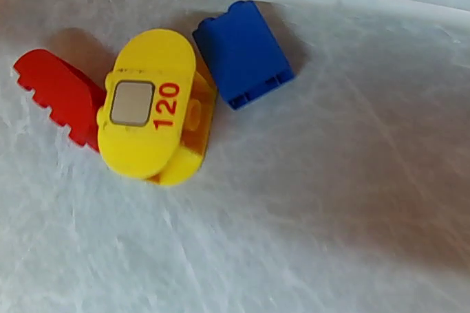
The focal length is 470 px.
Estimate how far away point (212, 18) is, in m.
0.209
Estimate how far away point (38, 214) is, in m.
0.215
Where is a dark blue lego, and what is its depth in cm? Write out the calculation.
Location: (242, 53)
Opposite edges: (220, 16), (263, 95)
Apparent span = sqrt((263 - 220)^2 + (95 - 16)^2) = 90 px
Actual span: about 4.1 cm
Distance from the camera = focal length * actual span / apparent span = 470 * 4.1 / 90 = 21.4 cm
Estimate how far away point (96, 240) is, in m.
0.206
